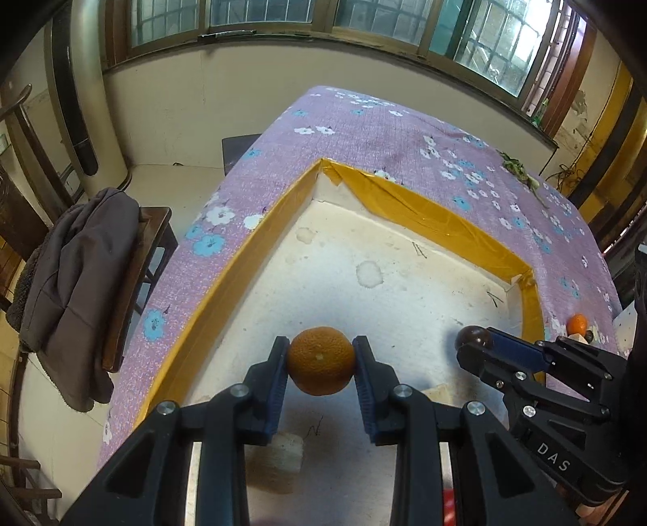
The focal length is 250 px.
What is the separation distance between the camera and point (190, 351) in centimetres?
10.2

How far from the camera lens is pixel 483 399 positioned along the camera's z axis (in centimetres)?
14.3

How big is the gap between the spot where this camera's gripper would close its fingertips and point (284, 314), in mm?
34

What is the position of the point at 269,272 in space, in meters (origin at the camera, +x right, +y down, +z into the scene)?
(-0.033, -0.004, 0.167)

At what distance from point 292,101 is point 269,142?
3.262 feet

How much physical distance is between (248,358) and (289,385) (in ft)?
0.093

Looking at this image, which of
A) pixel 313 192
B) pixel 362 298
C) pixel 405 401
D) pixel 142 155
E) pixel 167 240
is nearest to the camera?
pixel 405 401

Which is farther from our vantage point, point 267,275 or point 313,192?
point 313,192

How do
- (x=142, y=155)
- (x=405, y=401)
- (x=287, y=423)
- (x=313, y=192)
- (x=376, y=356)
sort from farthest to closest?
1. (x=142, y=155)
2. (x=313, y=192)
3. (x=376, y=356)
4. (x=287, y=423)
5. (x=405, y=401)

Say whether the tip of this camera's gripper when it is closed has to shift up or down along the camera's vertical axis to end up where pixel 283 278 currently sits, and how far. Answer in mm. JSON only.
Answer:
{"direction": "up", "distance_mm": 35}

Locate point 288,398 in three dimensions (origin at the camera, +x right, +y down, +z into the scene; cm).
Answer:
(-1.7, 6.7, 12.7)

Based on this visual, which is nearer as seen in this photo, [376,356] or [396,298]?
[376,356]

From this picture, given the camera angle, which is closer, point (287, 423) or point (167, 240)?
point (287, 423)

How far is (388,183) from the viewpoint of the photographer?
0.183 meters

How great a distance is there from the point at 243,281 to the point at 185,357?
5.7 centimetres

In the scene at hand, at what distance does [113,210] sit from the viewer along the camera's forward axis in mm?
445

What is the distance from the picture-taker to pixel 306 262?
17.7 centimetres

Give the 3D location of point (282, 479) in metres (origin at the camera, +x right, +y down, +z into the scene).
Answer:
(-0.016, 0.087, 0.081)

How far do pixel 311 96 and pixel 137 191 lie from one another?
4.765ft

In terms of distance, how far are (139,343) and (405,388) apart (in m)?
0.158

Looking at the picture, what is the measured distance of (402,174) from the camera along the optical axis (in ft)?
0.907

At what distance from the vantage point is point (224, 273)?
0.377 feet

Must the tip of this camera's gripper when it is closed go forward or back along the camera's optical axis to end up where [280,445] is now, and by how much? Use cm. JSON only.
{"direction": "back", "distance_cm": 3.9}

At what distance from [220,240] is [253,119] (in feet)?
4.056

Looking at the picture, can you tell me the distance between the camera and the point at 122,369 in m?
0.118

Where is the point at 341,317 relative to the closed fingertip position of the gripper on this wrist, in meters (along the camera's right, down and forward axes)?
(0.014, -0.010, 0.029)

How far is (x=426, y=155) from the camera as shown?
0.322 metres
